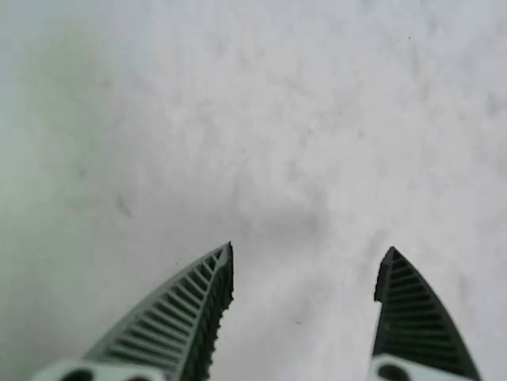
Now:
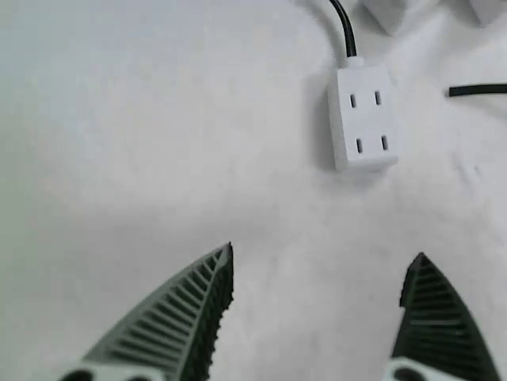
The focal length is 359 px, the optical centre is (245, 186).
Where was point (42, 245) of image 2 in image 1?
out of view
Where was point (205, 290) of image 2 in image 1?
on the gripper
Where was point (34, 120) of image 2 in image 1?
out of view
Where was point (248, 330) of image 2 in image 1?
out of view
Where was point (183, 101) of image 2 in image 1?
out of view
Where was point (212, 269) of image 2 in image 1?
on the gripper
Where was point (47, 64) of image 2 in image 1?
out of view
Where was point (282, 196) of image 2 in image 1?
out of view
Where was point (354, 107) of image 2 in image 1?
out of view
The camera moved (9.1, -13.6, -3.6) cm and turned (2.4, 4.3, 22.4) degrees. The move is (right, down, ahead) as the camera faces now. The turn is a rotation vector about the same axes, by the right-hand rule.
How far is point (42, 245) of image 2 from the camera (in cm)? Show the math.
Match in image 1: out of view, so can't triangulate
Estimated depth ≈ 18.6 cm
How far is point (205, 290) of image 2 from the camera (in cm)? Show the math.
Match in image 1: it moves with the camera, so can't triangulate
Estimated depth ≈ 10.6 cm
